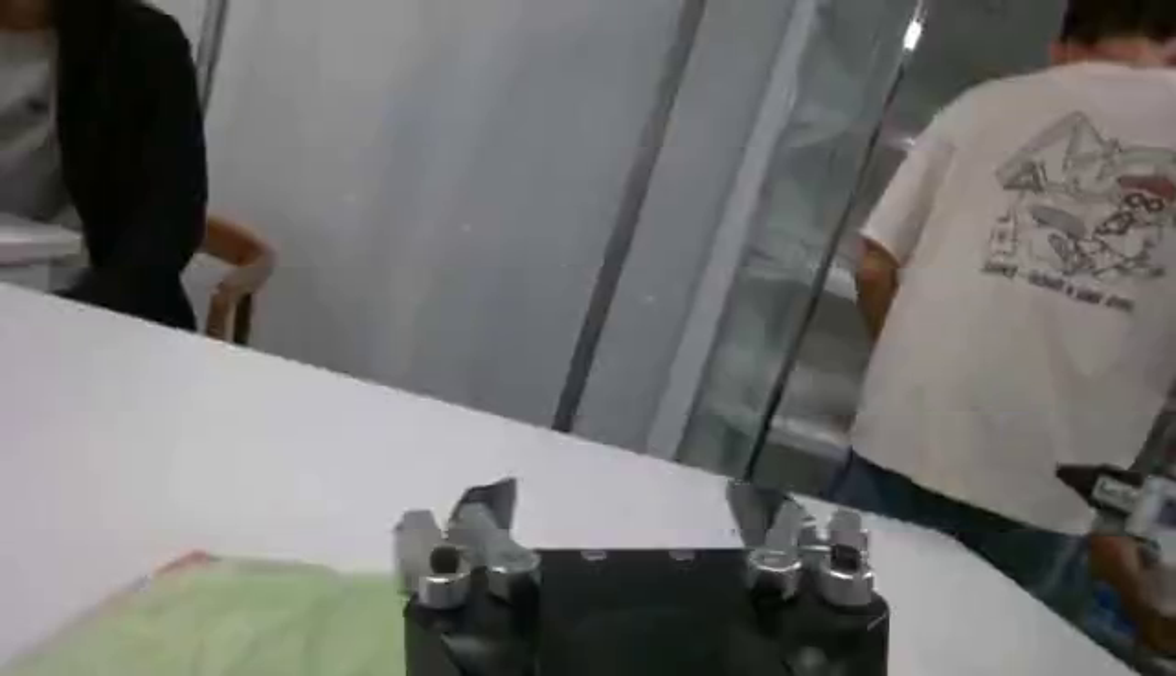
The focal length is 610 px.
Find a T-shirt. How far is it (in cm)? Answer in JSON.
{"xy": [1022, 366], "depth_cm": 85.7}
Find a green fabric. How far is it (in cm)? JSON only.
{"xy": [226, 618], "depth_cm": 27.1}
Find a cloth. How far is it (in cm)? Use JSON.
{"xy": [129, 98], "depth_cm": 88.6}
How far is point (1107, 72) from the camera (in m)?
0.88
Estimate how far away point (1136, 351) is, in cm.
83.5
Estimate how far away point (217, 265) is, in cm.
175.8
